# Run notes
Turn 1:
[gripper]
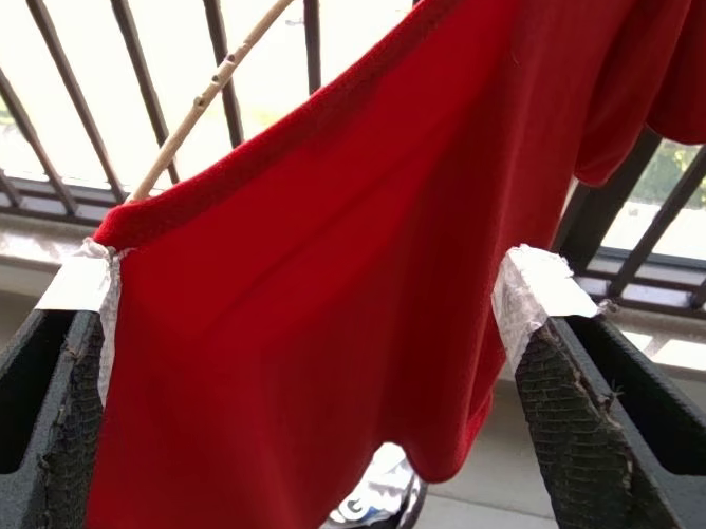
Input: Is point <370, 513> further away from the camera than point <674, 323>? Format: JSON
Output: {"result": false}
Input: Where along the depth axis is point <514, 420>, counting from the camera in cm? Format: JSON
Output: {"result_cm": 137.8}
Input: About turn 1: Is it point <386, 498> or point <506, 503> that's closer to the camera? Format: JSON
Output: {"result": "point <386, 498>"}
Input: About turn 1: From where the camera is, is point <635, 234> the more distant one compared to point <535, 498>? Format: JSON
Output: {"result": false}
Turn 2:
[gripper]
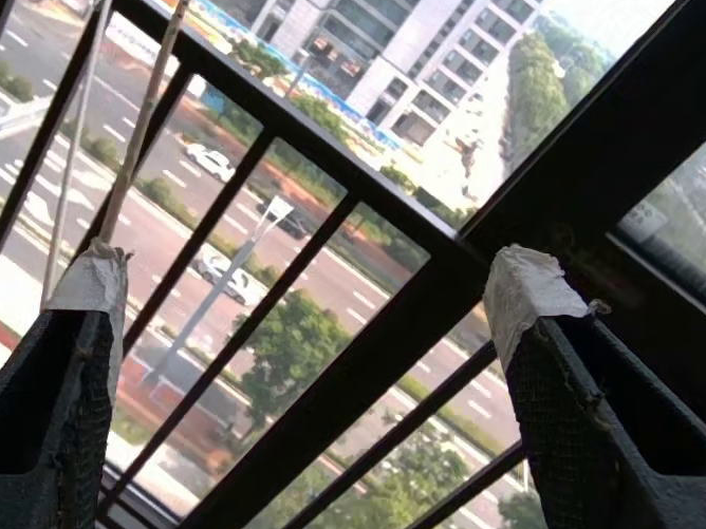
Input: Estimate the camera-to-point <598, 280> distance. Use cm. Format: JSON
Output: {"result_cm": 81.5}
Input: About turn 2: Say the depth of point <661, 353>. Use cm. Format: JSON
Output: {"result_cm": 81.7}
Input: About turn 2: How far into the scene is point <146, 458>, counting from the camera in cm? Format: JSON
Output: {"result_cm": 111.4}
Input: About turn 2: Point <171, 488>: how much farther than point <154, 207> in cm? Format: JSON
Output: {"result_cm": 19.8}
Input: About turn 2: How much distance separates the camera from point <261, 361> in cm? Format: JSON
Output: {"result_cm": 100.6}
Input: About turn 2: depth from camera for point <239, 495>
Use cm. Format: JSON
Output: {"result_cm": 105.5}
